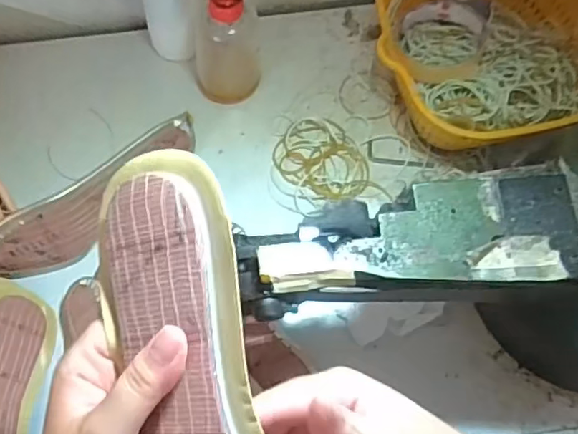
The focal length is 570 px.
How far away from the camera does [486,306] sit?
0.531m

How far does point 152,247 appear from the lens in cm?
25.8

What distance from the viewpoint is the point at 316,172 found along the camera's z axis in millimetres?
574

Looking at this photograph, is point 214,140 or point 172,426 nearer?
point 172,426

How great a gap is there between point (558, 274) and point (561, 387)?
0.216 m

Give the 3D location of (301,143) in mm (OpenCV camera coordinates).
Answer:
(11, -70, 582)

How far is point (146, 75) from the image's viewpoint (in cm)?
59.8

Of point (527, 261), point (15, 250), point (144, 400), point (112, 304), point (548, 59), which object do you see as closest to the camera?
point (144, 400)

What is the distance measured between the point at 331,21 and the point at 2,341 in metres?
0.458

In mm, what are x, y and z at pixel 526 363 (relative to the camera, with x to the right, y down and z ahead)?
(213, 135, 520)

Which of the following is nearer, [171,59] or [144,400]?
[144,400]

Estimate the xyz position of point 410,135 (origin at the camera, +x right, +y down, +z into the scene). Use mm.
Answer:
(118, -77, 593)

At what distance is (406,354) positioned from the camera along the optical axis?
52.3cm

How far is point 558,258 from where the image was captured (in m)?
0.362

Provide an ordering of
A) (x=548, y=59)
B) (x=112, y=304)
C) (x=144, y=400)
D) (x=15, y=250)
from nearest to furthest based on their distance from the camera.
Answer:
1. (x=144, y=400)
2. (x=112, y=304)
3. (x=15, y=250)
4. (x=548, y=59)

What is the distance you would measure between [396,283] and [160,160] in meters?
0.173

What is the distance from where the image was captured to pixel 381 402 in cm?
27.8

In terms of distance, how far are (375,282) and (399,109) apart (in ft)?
0.937

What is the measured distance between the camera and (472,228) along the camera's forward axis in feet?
1.212

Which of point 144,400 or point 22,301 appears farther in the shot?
point 22,301

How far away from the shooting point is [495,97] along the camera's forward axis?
1.761 feet

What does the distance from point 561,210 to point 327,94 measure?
29.0cm

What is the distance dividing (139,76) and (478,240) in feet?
1.284
